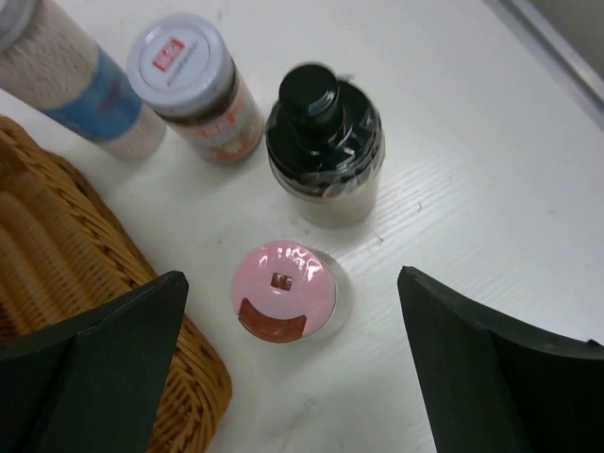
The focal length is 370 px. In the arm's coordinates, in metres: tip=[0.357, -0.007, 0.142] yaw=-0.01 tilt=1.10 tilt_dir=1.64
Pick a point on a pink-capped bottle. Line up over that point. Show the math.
Pink-capped bottle: pixel (283, 290)
Where the gripper would land: (296, 280)
Gap right in the image ≈ -0.006 m
Gap up in the image ≈ -0.004 m
Image right, in the arm's axes = (cos(yaw), sin(yaw)) = (cos(-0.01), sin(-0.01)) = (1.000, -0.010)
Image up, in the arm's axes = (-sin(yaw), cos(yaw)) = (0.010, 1.000)
Move = gap right × image right + gap up × image up = -0.006 × (1.000, -0.010) + (-0.004) × (0.010, 1.000) = (-0.006, -0.004) m
Target = tip + move = (0.357, -0.007) + (-0.006, -0.004) = (0.351, -0.011) m
Distance to move = √((-0.006)² + (-0.004)²) = 0.007 m
Lined up already (within 0.02 m)? 0.007 < 0.02, so yes
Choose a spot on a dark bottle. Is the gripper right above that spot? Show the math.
Dark bottle: pixel (324, 142)
Where the gripper would land: (296, 280)
Gap right in the image ≈ 0.014 m
Gap up in the image ≈ 0.060 m
Image right, in the arm's axes = (cos(yaw), sin(yaw)) = (cos(-0.01), sin(-0.01)) = (1.000, -0.010)
Image up, in the arm's axes = (-sin(yaw), cos(yaw)) = (0.010, 1.000)
Move = gap right × image right + gap up × image up = 0.014 × (1.000, -0.010) + 0.060 × (0.010, 1.000) = (0.015, 0.060) m
Target = tip + move = (0.357, -0.007) + (0.015, 0.060) = (0.372, 0.053) m
Distance to move = √(0.015² + 0.060²) = 0.062 m
Lined up (within 0.02 m)? 0.062 ≥ 0.02, so no
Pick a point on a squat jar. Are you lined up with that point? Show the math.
Squat jar: pixel (180, 61)
Where the gripper would land: (296, 280)
Gap right in the image ≈ -0.070 m
Gap up in the image ≈ 0.129 m
Image right, in the arm's axes = (cos(yaw), sin(yaw)) = (cos(-0.01), sin(-0.01)) = (1.000, -0.010)
Image up, in the arm's axes = (-sin(yaw), cos(yaw)) = (0.010, 1.000)
Move = gap right × image right + gap up × image up = -0.070 × (1.000, -0.010) + 0.129 × (0.010, 1.000) = (-0.069, 0.130) m
Target = tip + move = (0.357, -0.007) + (-0.069, 0.130) = (0.288, 0.123) m
Distance to move = √((-0.069)² + 0.130²) = 0.147 m
Lined up (within 0.02 m)? 0.147 ≥ 0.02, so no
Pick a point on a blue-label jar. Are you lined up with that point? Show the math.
Blue-label jar: pixel (65, 85)
Where the gripper would land: (296, 280)
Gap right in the image ≈ -0.143 m
Gap up in the image ≈ 0.121 m
Image right, in the arm's axes = (cos(yaw), sin(yaw)) = (cos(-0.01), sin(-0.01)) = (1.000, -0.010)
Image up, in the arm's axes = (-sin(yaw), cos(yaw)) = (0.010, 1.000)
Move = gap right × image right + gap up × image up = -0.143 × (1.000, -0.010) + 0.121 × (0.010, 1.000) = (-0.142, 0.122) m
Target = tip + move = (0.357, -0.007) + (-0.142, 0.122) = (0.215, 0.115) m
Distance to move = √((-0.142)² + 0.122²) = 0.187 m
Lined up (within 0.02 m)? 0.187 ≥ 0.02, so no
